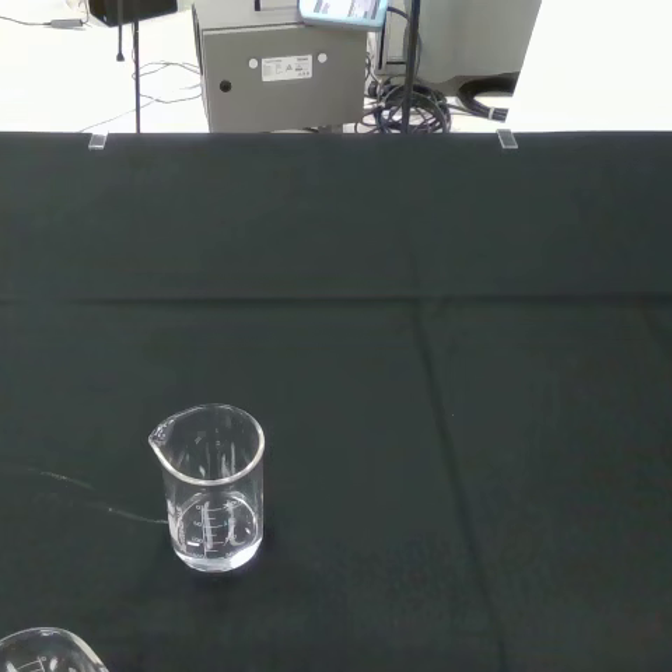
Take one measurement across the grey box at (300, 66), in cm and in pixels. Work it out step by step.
Real size ≈ 40.7 cm
Edges: (200, 66), (364, 66)
Apparent size = 364 - 200 = 164 px
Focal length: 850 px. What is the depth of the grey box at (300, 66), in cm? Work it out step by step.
Depth = focal length * real size / apparent size = 850 * 40.7 / 164 = 210.9 cm
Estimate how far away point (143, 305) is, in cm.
78.6
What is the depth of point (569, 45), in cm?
142.5
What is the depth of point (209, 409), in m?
0.56
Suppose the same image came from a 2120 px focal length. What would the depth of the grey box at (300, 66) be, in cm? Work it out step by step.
Depth = focal length * real size / apparent size = 2120 * 40.7 / 164 = 526.1 cm
